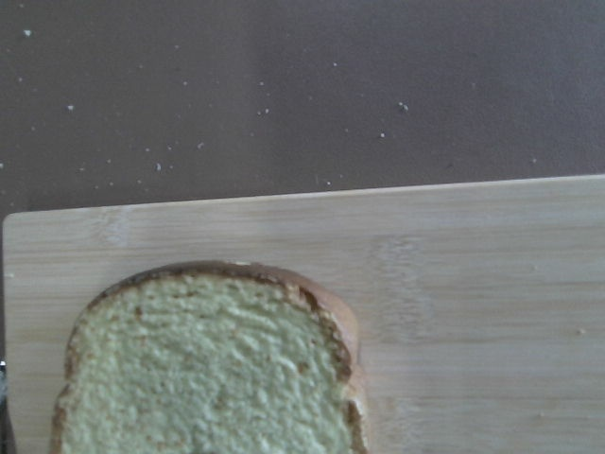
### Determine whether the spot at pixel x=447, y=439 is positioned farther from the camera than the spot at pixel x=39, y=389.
no

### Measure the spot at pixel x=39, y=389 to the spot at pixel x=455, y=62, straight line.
21.2cm

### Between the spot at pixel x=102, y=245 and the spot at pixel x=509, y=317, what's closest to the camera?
the spot at pixel x=509, y=317

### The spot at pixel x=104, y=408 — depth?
15.1cm

